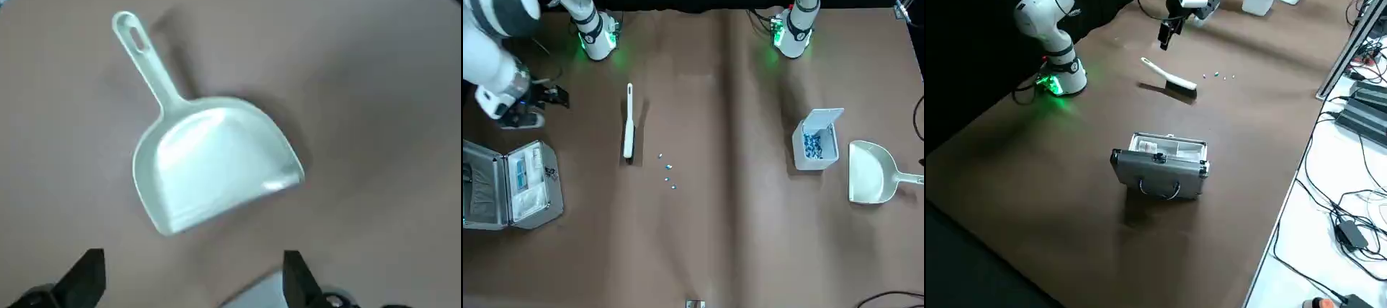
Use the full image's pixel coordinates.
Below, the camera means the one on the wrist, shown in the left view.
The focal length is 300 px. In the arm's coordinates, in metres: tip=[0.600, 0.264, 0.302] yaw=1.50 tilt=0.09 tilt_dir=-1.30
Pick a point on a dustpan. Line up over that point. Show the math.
Dustpan: at (210, 159)
Going straight down, the gripper lands at: (227, 157)
Gap right in the picture: about -0.024 m
Gap up in the picture: about -0.004 m
Picture right, in the arm's axes = (cos(yaw), sin(yaw)) = (cos(1.50), sin(1.50)) = (0.071, 0.997)
Picture up, in the arm's axes = (-sin(yaw), cos(yaw)) = (-0.997, 0.071)
Move = gap right * picture right + gap up * picture up = -0.024 * (0.071, 0.997) + (-0.004) * (-0.997, 0.071) = (0.002, -0.024) m
Goal = tip + move = (0.600, 0.264) + (0.002, -0.024) = (0.602, 0.240) m
Distance to move = sqrt(0.002^2 + (-0.024)^2) = 0.024 m
Lined up before the move (within 0.02 m)? 0.024 >= 0.02, so no
